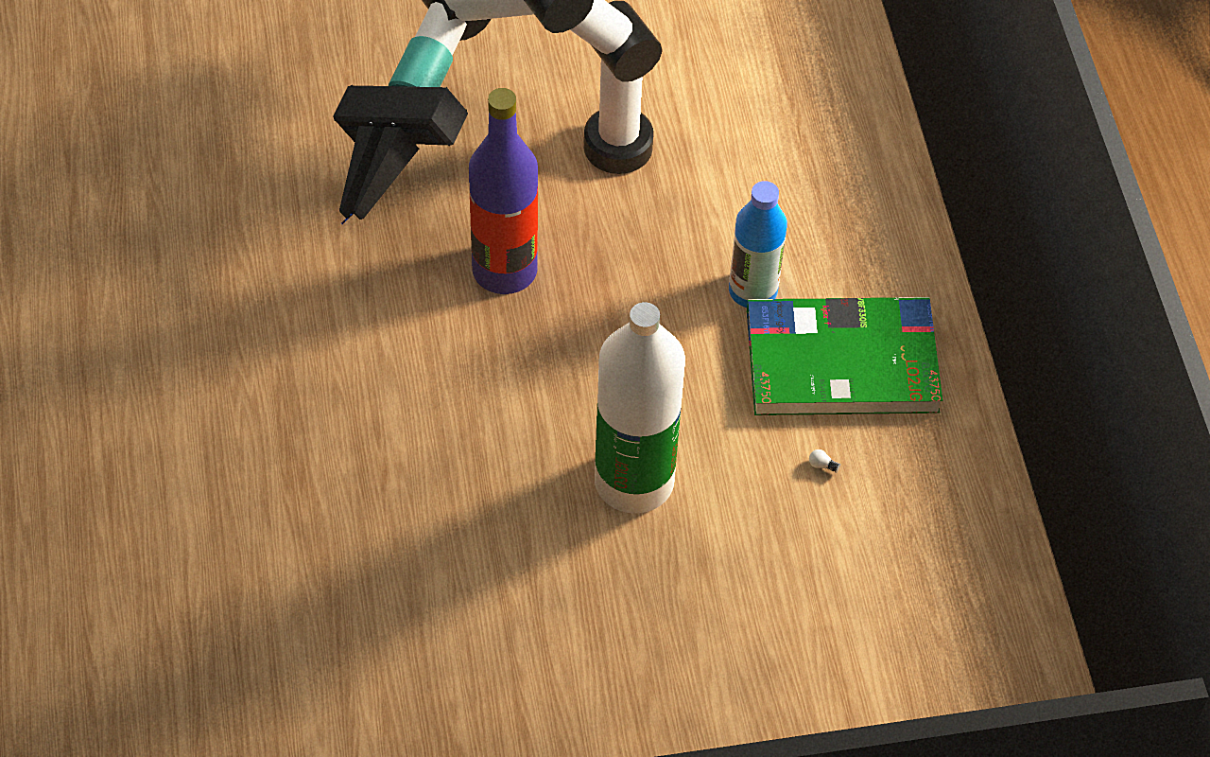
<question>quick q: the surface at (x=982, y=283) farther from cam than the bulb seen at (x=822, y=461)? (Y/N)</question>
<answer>Y.</answer>
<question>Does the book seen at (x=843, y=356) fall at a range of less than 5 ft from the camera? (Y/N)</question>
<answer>N.</answer>
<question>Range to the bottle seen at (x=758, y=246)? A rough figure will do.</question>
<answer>9 ft.</answer>
